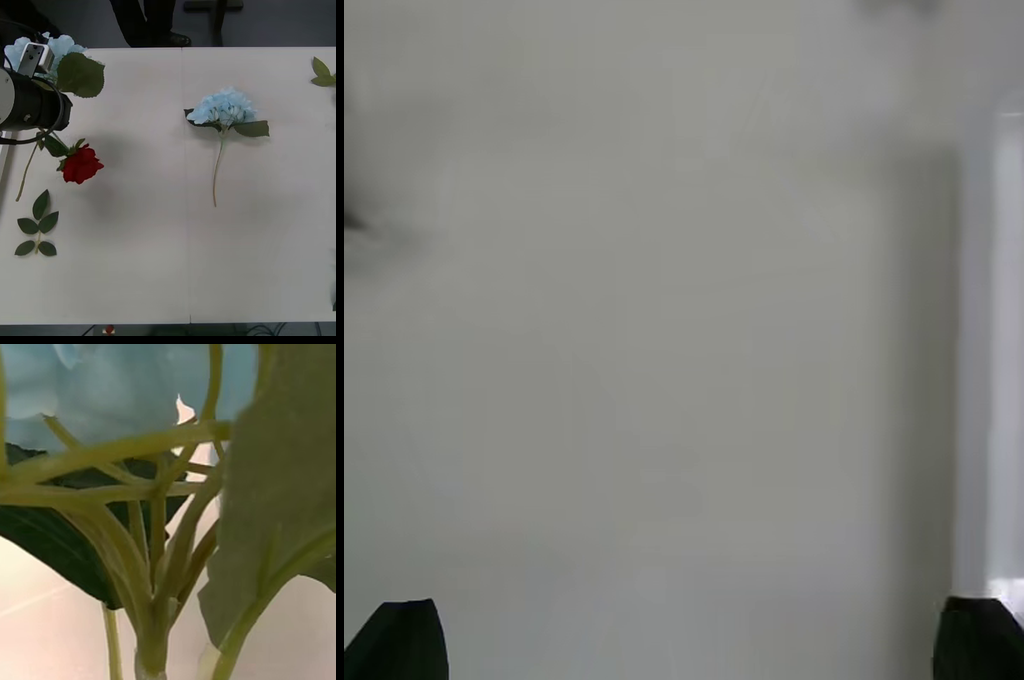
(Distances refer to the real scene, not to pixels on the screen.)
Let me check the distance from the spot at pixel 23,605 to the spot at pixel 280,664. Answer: 149 millimeters
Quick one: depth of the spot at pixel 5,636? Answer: 280 millimeters
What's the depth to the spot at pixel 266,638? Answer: 286 millimeters
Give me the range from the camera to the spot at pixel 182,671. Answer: 283 millimeters
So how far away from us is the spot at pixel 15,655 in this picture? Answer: 280 millimeters
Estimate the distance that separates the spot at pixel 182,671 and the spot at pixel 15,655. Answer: 94 millimeters
